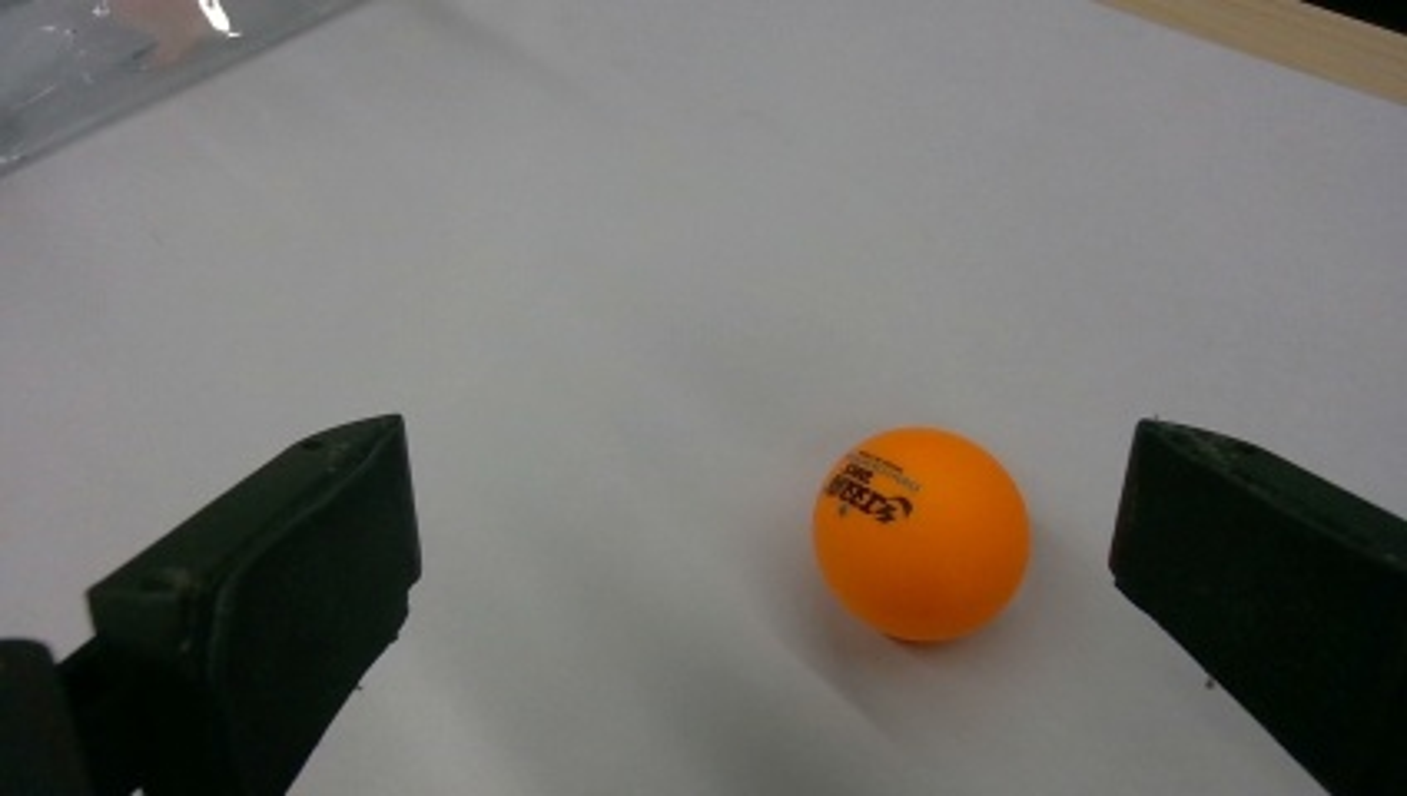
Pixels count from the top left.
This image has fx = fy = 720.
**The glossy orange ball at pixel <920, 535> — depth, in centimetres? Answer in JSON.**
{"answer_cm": 12.0}

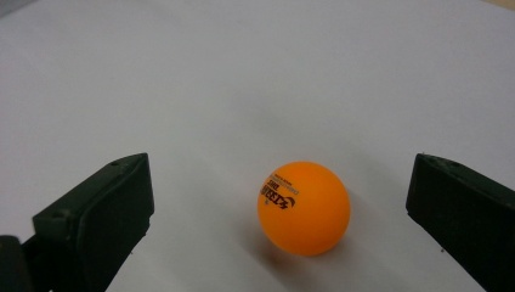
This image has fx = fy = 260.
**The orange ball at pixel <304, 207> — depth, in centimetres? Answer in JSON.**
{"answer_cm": 9.8}

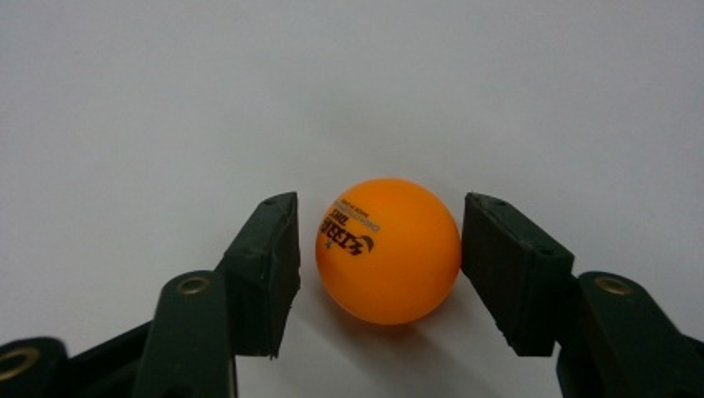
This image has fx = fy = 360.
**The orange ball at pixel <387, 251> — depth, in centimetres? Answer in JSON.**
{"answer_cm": 7.9}

